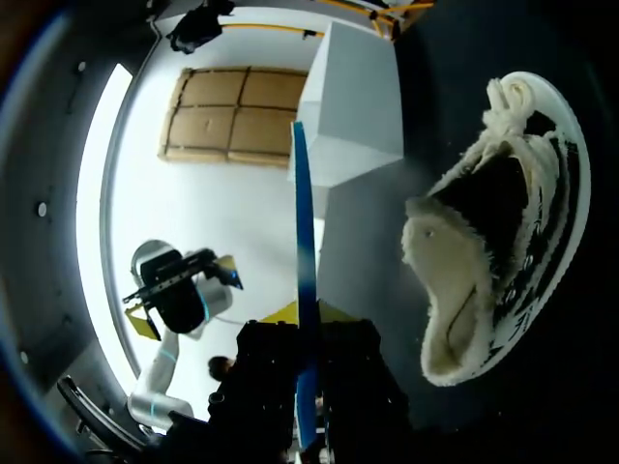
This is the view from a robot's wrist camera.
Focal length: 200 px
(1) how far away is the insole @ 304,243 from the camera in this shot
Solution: Maybe 9.7 cm.
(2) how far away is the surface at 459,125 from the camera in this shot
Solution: It's 16.7 cm away.
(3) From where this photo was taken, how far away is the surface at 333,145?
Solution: 29.1 cm from the camera.
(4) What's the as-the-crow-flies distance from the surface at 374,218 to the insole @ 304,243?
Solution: roughly 29.4 cm
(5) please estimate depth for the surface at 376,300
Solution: Looks like 32.2 cm.
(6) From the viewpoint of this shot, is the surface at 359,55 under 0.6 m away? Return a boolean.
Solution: True
